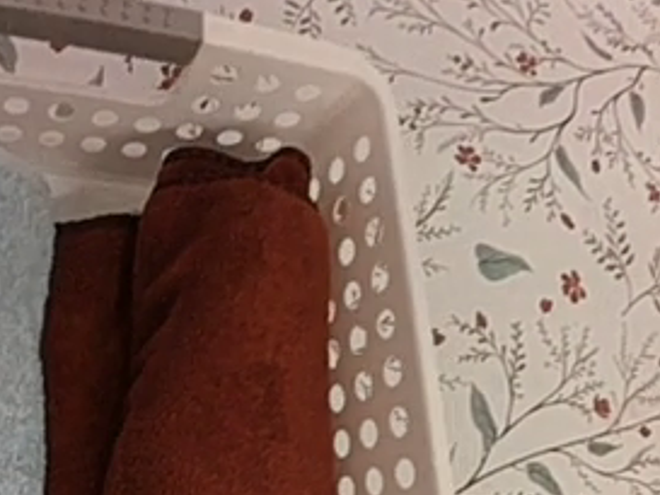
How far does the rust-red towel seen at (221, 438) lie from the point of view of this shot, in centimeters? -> 21.6 cm
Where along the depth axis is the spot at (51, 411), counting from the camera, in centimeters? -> 23.4 cm
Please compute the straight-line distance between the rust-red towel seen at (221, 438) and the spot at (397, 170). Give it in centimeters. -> 9.6 cm
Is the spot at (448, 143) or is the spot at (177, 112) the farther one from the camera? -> the spot at (448, 143)
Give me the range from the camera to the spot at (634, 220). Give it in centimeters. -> 43.4 cm
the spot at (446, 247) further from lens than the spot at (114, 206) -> yes
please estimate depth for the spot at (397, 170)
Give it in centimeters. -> 24.9 cm
